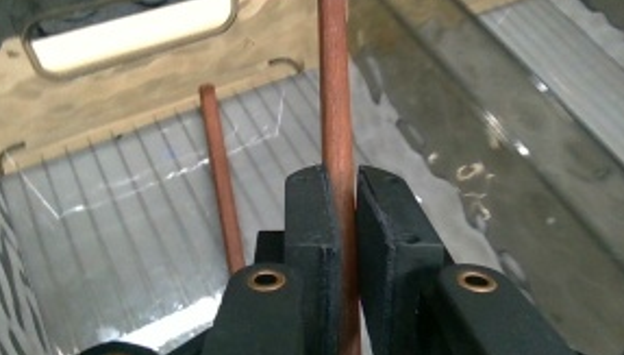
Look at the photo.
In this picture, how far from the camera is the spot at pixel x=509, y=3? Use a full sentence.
The distance between the camera and the spot at pixel x=509, y=3 comes out to 30.1 centimetres.

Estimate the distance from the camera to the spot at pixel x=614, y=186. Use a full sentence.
As far as I can tell, the spot at pixel x=614, y=186 is 14.6 centimetres from the camera.

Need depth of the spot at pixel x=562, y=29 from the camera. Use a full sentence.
The range from the camera to the spot at pixel x=562, y=29 is 29.3 centimetres.

